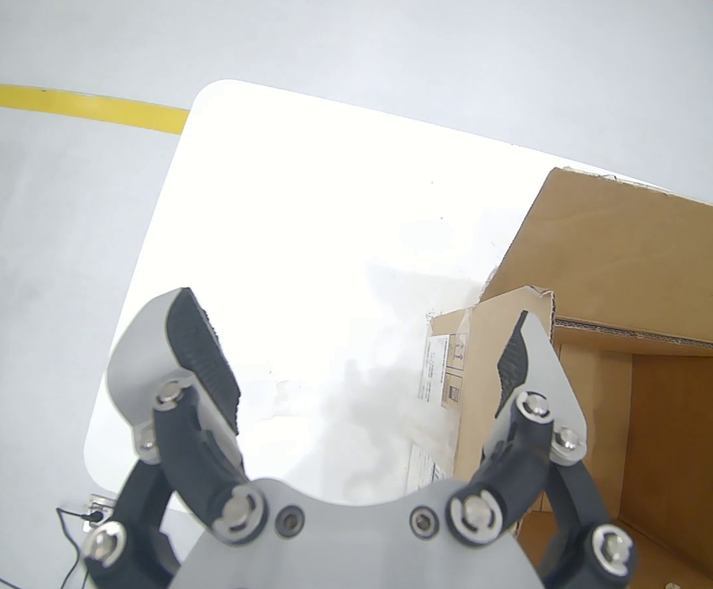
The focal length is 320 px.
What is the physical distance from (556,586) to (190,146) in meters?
0.544

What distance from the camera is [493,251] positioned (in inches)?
17.19

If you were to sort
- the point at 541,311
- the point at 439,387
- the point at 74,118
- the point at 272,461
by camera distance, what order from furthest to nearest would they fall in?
the point at 74,118 → the point at 272,461 → the point at 439,387 → the point at 541,311

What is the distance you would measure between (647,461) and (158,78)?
166.6 centimetres

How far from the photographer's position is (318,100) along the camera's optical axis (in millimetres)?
459

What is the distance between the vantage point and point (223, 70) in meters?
1.130

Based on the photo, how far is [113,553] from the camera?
61mm

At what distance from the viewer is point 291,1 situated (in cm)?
118.4

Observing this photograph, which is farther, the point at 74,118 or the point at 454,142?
the point at 74,118

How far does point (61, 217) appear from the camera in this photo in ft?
3.363

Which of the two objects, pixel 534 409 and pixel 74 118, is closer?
pixel 534 409

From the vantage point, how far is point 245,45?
1.148m

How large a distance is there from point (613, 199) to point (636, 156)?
141.8 cm

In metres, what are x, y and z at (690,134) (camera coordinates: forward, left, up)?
(1.178, -1.382, 0.664)

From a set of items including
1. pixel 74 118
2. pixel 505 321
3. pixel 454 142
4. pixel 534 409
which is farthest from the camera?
pixel 74 118

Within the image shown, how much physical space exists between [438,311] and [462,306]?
3.5 cm

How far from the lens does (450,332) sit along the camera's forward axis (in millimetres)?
327

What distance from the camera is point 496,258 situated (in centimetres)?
43.6

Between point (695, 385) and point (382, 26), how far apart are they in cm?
145.5

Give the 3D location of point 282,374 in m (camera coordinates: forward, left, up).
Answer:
(0.406, 0.095, -0.103)

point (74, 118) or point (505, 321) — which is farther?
point (74, 118)

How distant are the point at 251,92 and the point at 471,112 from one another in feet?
3.216

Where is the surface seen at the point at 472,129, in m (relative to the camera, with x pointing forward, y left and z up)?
(1.137, -0.424, 0.602)
